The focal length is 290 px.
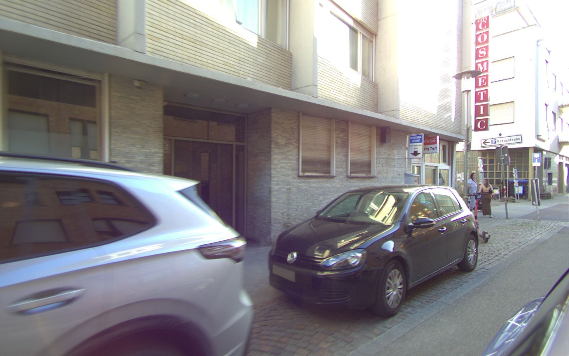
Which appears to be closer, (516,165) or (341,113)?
(341,113)

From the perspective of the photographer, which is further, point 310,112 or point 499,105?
point 499,105

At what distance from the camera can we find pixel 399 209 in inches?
155

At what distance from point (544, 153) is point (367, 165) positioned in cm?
2174

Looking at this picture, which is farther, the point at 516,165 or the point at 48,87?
the point at 516,165

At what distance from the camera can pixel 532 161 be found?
20.1 meters

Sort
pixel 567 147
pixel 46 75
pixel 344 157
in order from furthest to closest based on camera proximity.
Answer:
pixel 567 147 > pixel 344 157 > pixel 46 75

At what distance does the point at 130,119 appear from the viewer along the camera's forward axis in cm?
481

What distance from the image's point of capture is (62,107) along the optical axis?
4556 mm

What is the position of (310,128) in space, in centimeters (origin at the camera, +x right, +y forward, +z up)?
(76, 759, 114)

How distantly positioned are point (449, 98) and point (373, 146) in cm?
548

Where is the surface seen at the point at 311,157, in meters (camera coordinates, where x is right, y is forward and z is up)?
(0.80, 7.63, 0.42)

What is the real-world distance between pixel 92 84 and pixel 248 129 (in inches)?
132

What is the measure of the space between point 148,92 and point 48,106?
1415mm

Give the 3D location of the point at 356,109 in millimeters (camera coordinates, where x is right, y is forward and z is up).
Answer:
(1919, 7432, 1583)

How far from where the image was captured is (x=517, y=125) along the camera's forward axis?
2073cm

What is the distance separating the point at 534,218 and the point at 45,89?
15.0 metres

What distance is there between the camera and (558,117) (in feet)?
81.2

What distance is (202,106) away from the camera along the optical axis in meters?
6.54

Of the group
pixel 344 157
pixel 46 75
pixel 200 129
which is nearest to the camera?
pixel 46 75

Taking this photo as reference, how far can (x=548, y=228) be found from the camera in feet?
29.1

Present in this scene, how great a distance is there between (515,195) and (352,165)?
16.8 m

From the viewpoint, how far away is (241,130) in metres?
7.52
